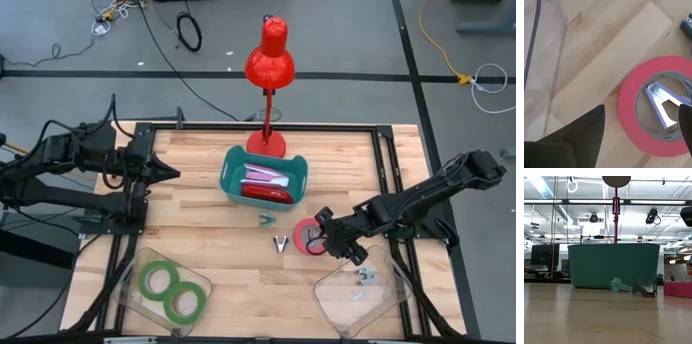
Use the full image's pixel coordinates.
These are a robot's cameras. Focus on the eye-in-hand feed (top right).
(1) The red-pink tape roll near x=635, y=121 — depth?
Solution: 16.5cm.
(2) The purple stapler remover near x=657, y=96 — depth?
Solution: 17.6cm.
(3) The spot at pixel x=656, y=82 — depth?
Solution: 17.9cm.
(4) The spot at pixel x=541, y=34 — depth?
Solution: 18.5cm.
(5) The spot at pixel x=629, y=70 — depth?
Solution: 19.0cm.
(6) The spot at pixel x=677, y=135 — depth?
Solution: 16.9cm.
